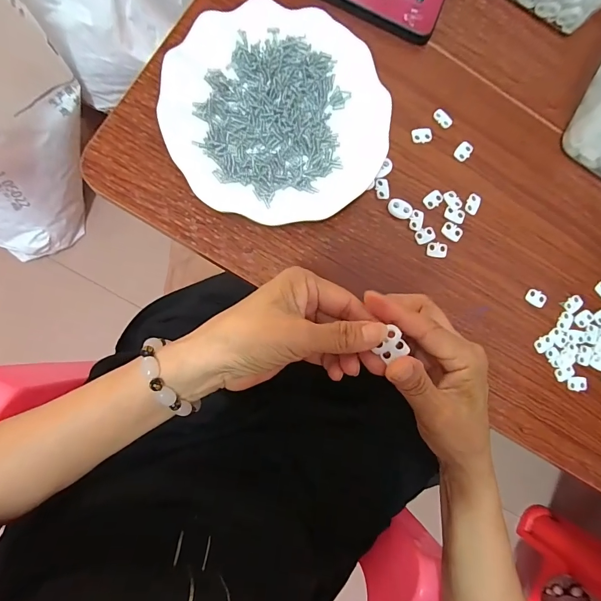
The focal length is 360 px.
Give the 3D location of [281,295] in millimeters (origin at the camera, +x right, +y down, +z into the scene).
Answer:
(-12, -2, 234)

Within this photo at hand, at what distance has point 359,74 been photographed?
0.338m

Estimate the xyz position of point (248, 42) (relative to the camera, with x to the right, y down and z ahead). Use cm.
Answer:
(-4.3, -21.6, 33.4)

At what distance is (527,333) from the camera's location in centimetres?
33.3

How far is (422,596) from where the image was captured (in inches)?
12.26

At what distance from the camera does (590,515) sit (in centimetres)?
82.9

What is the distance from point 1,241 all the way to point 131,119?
1.983 feet

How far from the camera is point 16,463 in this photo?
0.766 feet

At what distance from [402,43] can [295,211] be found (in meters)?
0.204

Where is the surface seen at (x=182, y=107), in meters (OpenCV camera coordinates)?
(-0.095, -0.154, 0.315)

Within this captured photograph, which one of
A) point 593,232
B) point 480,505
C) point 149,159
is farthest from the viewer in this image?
point 593,232

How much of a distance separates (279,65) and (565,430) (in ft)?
1.366

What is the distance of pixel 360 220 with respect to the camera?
336mm

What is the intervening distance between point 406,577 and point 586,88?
0.514 meters

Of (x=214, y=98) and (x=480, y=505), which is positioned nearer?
(x=480, y=505)

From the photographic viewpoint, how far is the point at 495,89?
36.9cm

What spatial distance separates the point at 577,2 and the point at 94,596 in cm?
68.2

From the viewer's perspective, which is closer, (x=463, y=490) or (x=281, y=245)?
(x=463, y=490)

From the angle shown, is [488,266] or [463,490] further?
[488,266]

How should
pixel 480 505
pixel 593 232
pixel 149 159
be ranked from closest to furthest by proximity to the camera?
pixel 480 505, pixel 149 159, pixel 593 232

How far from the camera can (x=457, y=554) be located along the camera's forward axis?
27.9cm

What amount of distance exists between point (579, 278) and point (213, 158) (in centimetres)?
35.3

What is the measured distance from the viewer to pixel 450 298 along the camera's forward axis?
0.332m
